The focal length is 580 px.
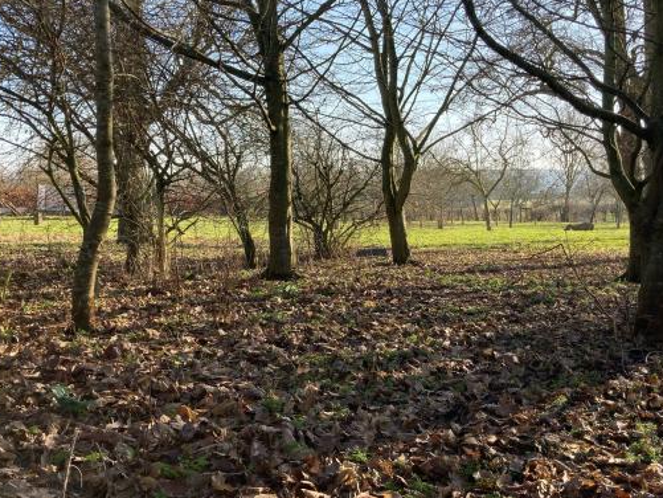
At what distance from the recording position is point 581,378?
509 cm

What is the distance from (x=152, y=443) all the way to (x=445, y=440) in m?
1.90

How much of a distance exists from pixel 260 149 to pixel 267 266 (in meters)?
3.29

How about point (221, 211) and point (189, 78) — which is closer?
point (189, 78)

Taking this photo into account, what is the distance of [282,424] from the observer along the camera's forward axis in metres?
4.03

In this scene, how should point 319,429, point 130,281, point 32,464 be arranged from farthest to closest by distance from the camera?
point 130,281 → point 319,429 → point 32,464

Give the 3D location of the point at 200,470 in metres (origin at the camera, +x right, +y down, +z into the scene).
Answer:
(-0.76, 1.30, 3.44)

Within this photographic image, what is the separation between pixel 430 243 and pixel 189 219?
1670 cm

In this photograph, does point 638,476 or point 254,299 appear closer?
point 638,476

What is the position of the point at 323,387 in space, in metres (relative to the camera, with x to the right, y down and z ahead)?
(-0.06, 1.15, 4.83)

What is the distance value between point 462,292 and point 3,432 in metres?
6.76

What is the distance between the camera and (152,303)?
25.0 ft

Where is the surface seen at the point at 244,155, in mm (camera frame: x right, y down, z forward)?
(-1818, -1950, 12291)

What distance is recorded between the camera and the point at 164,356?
541cm

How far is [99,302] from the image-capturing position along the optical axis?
7542 millimetres

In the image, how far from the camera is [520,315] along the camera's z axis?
288 inches

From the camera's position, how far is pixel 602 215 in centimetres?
6403

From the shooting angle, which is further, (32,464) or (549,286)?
(549,286)

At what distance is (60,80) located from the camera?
27.9 feet

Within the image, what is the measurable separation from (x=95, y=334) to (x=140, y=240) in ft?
13.5

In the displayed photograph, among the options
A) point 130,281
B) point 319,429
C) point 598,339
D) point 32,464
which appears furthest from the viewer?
point 130,281

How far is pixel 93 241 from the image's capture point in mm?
6039

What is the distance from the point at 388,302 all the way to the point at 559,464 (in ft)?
15.4
